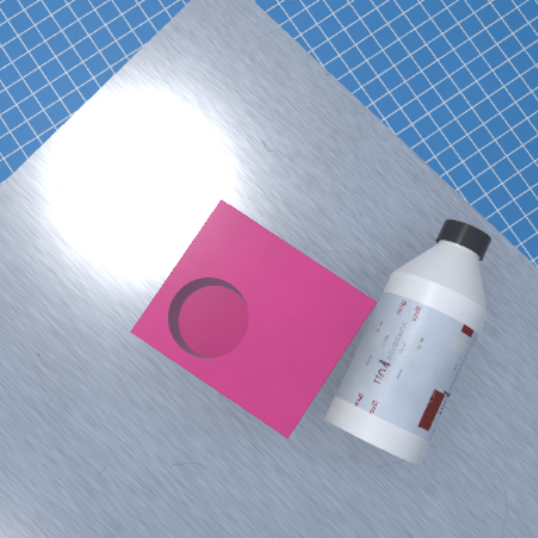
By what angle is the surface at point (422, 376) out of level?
10 deg

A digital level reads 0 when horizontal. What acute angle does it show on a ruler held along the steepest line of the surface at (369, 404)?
29 deg

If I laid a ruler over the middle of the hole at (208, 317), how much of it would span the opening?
1.8 inches

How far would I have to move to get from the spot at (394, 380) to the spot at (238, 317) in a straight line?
4.3 inches

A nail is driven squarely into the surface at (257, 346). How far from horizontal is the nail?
90 deg

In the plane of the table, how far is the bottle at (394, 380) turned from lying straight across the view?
64 deg

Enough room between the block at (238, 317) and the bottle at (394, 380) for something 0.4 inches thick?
No

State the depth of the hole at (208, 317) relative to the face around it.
2.2 inches

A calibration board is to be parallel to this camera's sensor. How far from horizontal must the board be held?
6 deg

